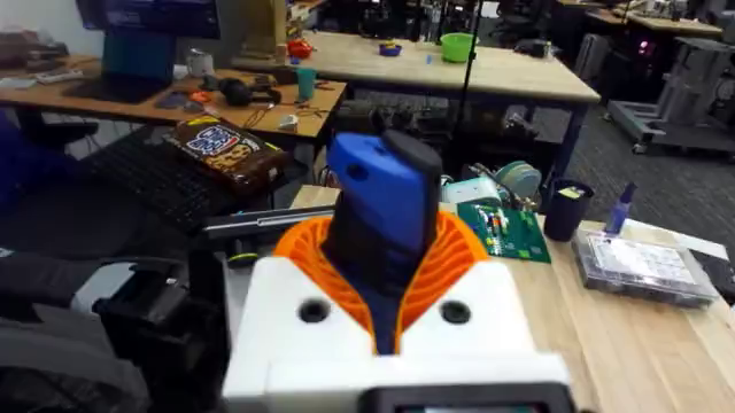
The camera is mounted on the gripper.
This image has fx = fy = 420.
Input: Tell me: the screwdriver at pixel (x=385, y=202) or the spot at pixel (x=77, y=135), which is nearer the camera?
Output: screwdriver at pixel (x=385, y=202)
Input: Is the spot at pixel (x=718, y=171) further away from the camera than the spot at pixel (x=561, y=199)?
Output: yes
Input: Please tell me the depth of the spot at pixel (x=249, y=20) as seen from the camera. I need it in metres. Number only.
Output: 2.2
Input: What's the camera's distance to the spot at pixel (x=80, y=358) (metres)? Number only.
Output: 0.4
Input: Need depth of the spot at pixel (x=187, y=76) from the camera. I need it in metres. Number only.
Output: 1.9
